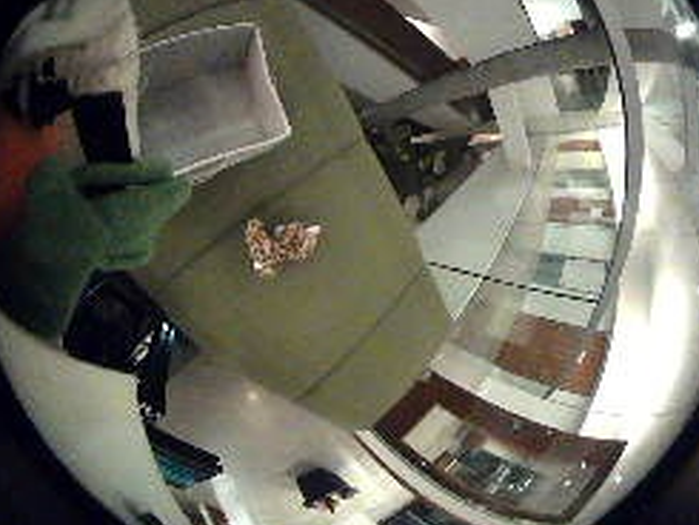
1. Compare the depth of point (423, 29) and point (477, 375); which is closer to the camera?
point (477, 375)
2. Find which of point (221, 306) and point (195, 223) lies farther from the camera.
point (221, 306)
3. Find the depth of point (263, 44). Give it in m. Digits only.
0.35
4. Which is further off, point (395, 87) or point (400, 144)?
point (400, 144)
